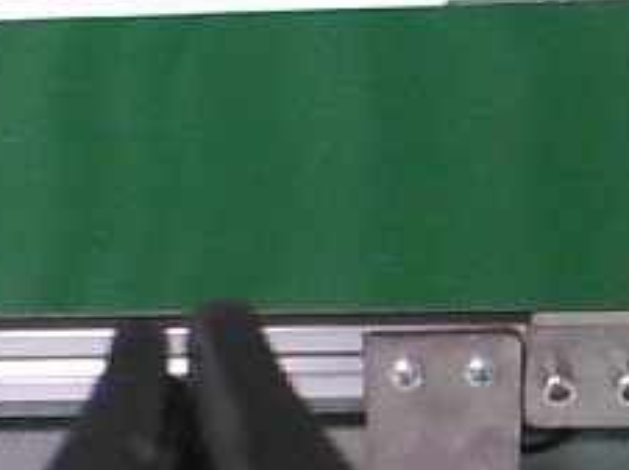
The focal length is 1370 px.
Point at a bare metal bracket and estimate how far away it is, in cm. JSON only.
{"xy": [443, 387], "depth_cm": 29.7}
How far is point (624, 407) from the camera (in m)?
0.29
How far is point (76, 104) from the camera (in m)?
0.39
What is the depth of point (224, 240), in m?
0.33
